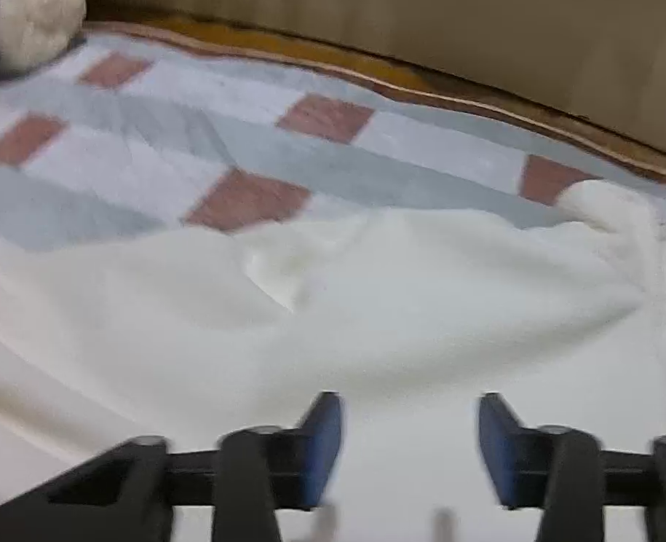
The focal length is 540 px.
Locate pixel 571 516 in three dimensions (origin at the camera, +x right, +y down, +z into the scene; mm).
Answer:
(33, 36, 67)

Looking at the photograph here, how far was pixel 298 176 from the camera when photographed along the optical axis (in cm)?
42.6

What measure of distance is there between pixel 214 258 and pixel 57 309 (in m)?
0.114

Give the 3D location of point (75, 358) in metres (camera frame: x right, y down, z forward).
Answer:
(-0.156, 0.051, 0.297)

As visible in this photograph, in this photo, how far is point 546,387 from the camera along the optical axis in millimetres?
267

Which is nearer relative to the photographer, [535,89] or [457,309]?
[457,309]

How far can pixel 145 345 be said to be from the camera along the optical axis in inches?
12.10

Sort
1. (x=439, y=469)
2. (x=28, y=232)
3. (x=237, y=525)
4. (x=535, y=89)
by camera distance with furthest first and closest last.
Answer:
1. (x=535, y=89)
2. (x=28, y=232)
3. (x=439, y=469)
4. (x=237, y=525)

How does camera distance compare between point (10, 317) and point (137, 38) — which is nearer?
point (10, 317)

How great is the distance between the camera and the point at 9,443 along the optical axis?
0.835 ft

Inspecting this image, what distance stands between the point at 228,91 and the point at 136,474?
0.481 meters

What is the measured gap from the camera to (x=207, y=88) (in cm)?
51.7

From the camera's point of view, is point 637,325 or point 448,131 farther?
point 448,131

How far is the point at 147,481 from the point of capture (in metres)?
0.083

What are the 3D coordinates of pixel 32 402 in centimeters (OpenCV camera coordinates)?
(-17.6, 7.3, 27.2)

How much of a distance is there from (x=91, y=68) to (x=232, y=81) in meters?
0.181

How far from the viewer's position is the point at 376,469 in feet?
0.829

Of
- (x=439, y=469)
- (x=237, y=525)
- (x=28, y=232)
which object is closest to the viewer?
(x=237, y=525)

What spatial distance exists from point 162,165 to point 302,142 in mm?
121

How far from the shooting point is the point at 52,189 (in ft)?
1.356

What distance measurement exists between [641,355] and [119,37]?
0.646 meters

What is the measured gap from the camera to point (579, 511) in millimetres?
68
